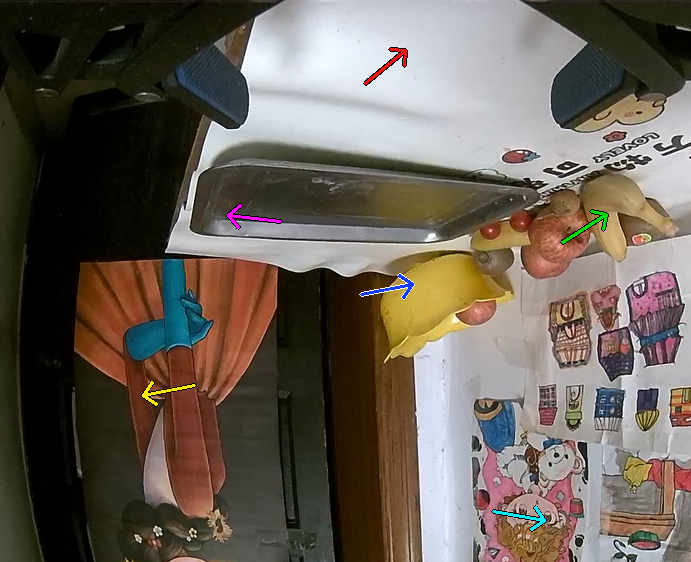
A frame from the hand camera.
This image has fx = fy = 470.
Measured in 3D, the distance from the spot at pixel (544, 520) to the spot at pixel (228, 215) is 25 inches.
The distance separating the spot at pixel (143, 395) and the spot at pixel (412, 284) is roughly 31 inches.
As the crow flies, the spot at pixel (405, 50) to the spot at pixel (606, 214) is 11 inches.
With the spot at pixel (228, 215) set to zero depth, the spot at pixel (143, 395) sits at 24 inches.
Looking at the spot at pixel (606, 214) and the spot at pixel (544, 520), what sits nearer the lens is the spot at pixel (606, 214).
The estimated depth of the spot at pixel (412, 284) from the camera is 26 inches.
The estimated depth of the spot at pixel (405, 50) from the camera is 9 inches.
